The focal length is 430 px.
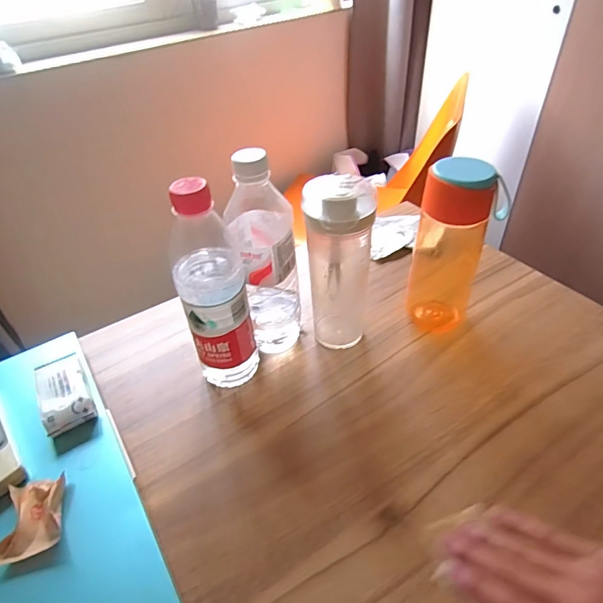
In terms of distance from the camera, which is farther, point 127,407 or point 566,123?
point 566,123

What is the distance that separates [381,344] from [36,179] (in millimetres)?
1089

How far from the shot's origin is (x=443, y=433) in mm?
414

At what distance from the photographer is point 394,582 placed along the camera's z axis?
32.4cm

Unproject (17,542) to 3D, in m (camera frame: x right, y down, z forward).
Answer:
(-0.218, 0.184, 0.324)

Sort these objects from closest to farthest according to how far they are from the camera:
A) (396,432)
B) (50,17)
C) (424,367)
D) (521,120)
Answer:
(396,432) → (424,367) → (50,17) → (521,120)

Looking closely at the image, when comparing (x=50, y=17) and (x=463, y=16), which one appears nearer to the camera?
(x=50, y=17)

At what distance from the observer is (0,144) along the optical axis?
102.6 cm

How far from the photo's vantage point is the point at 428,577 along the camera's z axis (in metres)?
0.323

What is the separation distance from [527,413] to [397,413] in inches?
5.01

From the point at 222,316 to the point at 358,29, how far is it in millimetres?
1420

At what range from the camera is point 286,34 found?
139.7 cm

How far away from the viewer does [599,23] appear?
1017mm

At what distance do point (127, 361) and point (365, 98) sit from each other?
1.420 metres

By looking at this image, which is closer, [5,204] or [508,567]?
[508,567]

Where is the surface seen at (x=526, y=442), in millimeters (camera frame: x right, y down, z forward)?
(209, 131, 404)

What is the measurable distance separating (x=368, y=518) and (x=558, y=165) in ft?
4.045

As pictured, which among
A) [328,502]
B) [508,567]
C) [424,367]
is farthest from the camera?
[424,367]

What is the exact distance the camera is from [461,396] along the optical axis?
0.443 metres

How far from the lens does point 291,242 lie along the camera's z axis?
0.421 metres

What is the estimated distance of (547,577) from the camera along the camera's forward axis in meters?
0.301

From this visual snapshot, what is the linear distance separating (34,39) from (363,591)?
137.1 cm

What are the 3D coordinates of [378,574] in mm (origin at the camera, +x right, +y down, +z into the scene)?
(58, 207, 329)
